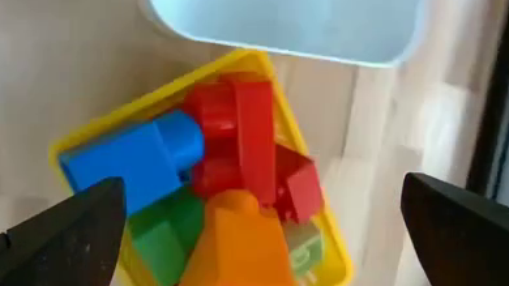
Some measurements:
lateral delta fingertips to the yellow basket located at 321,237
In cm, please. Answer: 4.0 cm right.
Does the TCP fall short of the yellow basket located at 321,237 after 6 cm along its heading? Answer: Yes.
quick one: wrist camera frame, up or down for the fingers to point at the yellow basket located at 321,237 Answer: Down.
